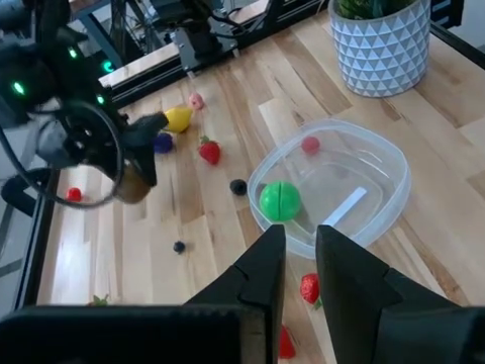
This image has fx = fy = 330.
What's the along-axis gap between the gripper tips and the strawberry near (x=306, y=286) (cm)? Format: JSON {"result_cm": 18}
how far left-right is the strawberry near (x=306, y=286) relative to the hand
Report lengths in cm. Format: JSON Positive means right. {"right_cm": 2}
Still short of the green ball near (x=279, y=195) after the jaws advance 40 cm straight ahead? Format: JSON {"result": false}
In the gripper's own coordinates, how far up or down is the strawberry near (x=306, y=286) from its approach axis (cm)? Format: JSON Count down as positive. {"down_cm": 15}
